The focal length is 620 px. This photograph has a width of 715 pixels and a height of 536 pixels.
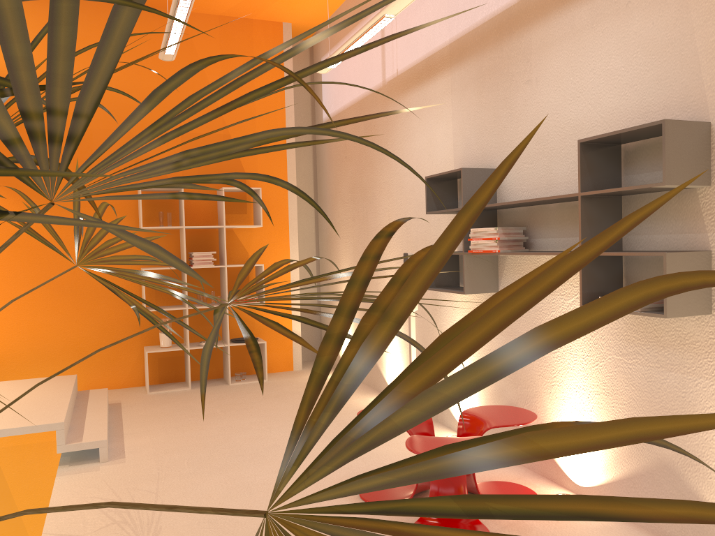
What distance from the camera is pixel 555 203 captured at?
3.43 meters

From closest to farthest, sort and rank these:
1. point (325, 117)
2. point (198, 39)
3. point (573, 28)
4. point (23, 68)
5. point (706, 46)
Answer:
1. point (23, 68)
2. point (706, 46)
3. point (573, 28)
4. point (198, 39)
5. point (325, 117)

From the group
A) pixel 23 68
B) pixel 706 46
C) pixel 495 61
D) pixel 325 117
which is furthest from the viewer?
pixel 325 117

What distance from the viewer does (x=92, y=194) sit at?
0.95 meters

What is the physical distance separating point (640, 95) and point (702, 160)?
19.8 inches

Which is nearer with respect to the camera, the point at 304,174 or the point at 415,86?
the point at 415,86

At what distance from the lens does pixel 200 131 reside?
6.49 m

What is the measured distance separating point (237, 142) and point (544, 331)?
560mm

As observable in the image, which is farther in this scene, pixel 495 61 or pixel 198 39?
pixel 198 39

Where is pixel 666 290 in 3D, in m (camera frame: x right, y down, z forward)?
(0.31, 0.02, 0.62)

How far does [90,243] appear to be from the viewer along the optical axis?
2.13 metres

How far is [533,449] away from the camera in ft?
2.00

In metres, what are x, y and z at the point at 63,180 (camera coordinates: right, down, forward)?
(-2.86, -0.85, 6.02)

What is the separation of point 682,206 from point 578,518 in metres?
2.43

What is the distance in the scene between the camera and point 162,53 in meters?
4.51

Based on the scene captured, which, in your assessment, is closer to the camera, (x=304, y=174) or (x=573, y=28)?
(x=573, y=28)

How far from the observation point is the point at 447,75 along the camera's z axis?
4.45 metres

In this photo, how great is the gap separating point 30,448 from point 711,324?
5930 millimetres

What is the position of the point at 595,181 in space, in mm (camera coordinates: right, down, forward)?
(1124, -410, 2918)

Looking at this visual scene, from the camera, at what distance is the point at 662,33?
273 cm

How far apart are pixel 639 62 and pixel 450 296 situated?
2.13 meters

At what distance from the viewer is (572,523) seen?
3.02 meters

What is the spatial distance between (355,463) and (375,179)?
2728mm
